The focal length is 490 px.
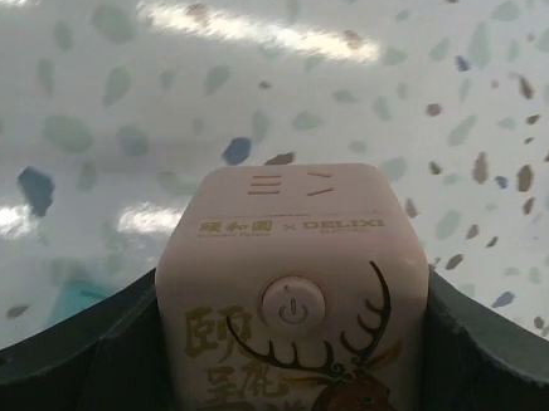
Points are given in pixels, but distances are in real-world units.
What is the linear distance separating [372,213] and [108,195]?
15.6cm

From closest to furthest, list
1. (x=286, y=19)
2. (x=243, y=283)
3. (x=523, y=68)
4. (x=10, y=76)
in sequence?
(x=243, y=283)
(x=10, y=76)
(x=286, y=19)
(x=523, y=68)

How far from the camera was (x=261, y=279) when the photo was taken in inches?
3.84

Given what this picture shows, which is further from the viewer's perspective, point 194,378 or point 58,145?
point 58,145

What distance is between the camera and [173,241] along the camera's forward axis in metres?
0.10

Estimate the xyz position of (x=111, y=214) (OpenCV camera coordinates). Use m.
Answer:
(-0.074, 0.004, 0.233)

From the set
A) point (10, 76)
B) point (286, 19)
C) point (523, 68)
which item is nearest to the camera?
point (10, 76)

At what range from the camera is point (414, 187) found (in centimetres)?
28.4

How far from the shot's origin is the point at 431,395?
107 mm

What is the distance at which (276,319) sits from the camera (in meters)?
0.10

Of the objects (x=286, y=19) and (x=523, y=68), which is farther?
(x=523, y=68)

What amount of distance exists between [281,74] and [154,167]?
0.07m

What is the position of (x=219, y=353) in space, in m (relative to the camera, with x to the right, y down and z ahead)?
(-0.011, 0.030, 0.103)

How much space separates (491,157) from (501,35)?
0.245ft

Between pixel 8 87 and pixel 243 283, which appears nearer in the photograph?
pixel 243 283

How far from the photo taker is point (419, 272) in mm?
99

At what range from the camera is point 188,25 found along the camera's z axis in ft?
0.72

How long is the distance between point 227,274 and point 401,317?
3.6 centimetres

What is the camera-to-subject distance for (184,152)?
0.772ft

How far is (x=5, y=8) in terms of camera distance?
0.647 ft

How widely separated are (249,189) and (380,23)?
0.16 meters

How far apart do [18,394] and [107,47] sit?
0.587ft

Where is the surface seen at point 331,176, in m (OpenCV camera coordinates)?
(0.016, -0.008, 0.133)
